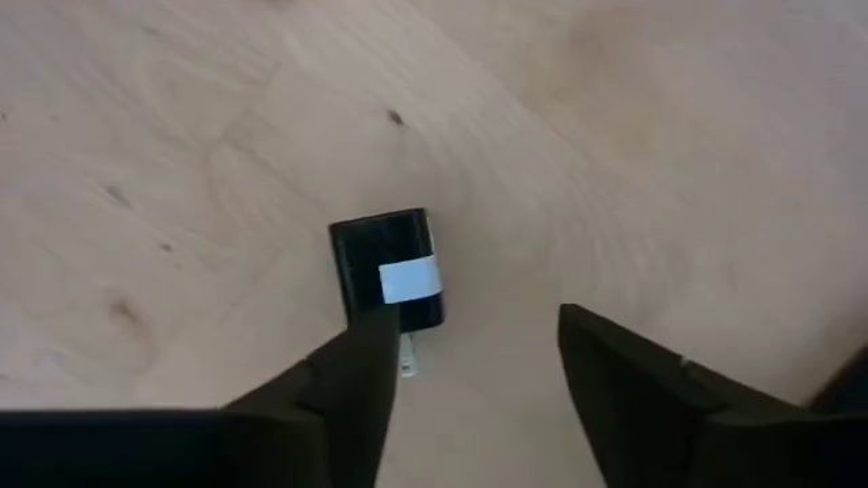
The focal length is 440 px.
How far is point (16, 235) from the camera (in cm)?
17.4
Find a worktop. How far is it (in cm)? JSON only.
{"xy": [204, 121], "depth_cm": 16.7}
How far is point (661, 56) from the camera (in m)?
0.16
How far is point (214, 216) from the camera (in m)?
0.17
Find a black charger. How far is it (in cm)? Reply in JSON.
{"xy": [389, 271], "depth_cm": 13.7}
